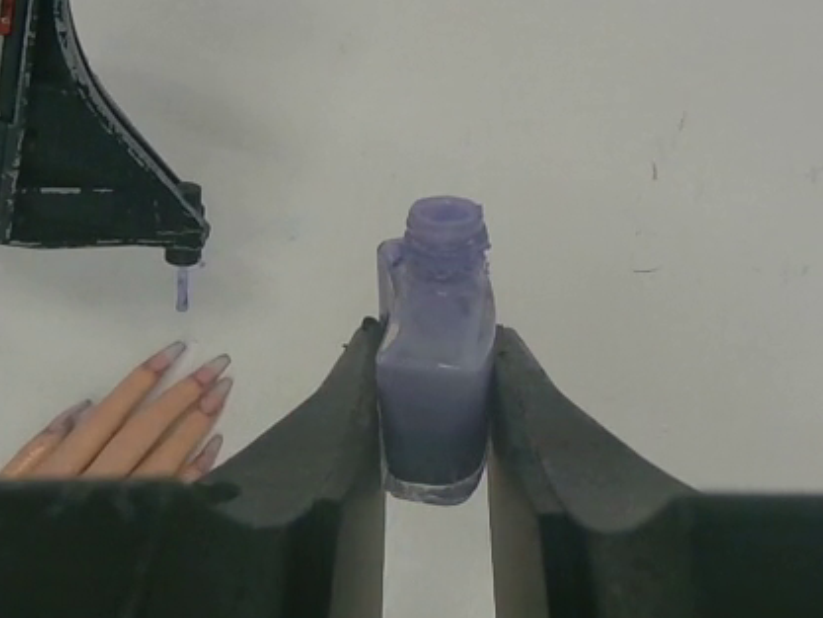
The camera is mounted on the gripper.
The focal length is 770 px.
Could you tell me the width of the purple bottle @ (435, 358)? I need it in inches.

around 0.6 inches

Can you tell how far the nail @ (212, 403) is from the camera? I need it in inches.

around 16.0 inches

the depth at the purple bottle @ (435, 358)? I need it in inches.

around 4.3 inches

Whats the length of the purple bottle @ (435, 358)
I need it in inches.

around 1.9 inches

Estimate the distance that separates the purple bottle @ (435, 358) and the nail @ (212, 403). I need it in inches.

around 13.0 inches

